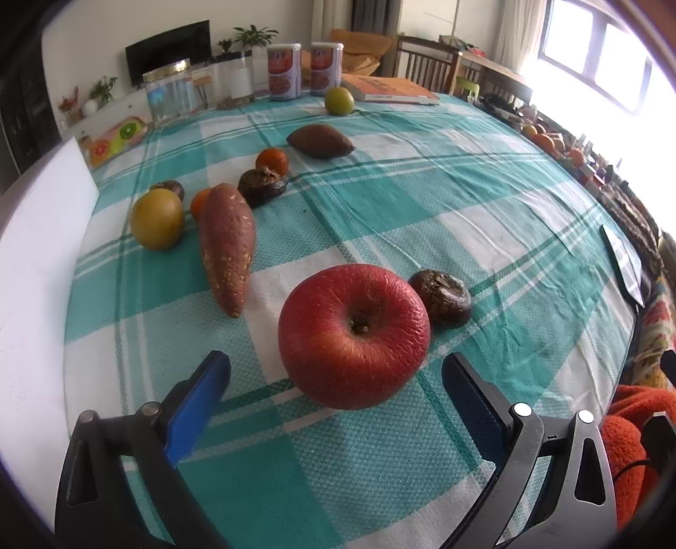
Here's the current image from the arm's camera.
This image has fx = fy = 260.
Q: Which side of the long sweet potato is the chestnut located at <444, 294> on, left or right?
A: Right.
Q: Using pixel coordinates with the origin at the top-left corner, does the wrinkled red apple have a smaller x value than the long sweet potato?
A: No.
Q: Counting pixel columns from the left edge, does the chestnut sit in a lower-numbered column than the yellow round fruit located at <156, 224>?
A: No.
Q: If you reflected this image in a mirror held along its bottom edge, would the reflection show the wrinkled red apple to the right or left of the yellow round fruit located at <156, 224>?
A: Right.
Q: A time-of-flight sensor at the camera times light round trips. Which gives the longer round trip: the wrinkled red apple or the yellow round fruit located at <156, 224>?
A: The yellow round fruit.
